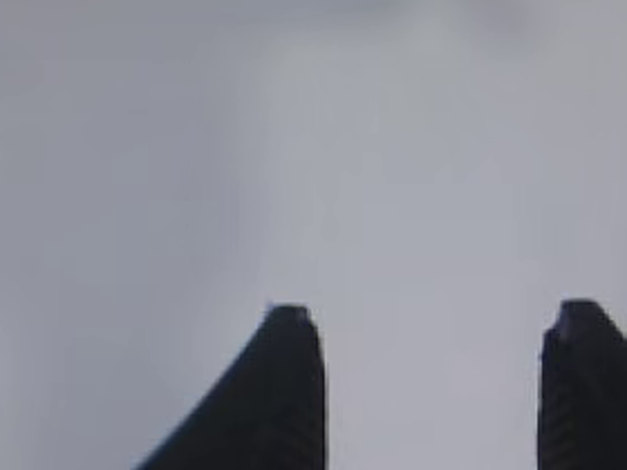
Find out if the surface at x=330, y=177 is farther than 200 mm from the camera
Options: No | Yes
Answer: Yes
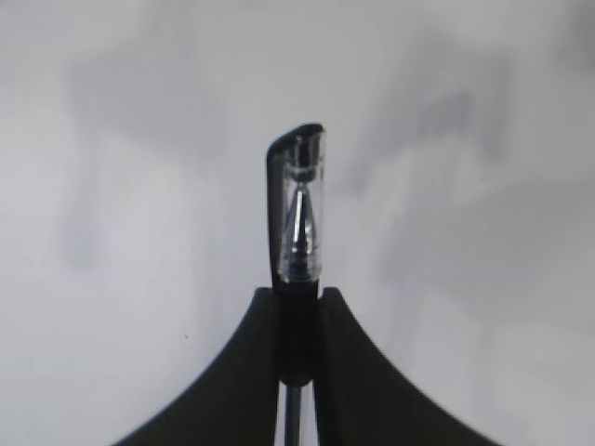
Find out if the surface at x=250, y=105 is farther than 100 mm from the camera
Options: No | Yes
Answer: Yes
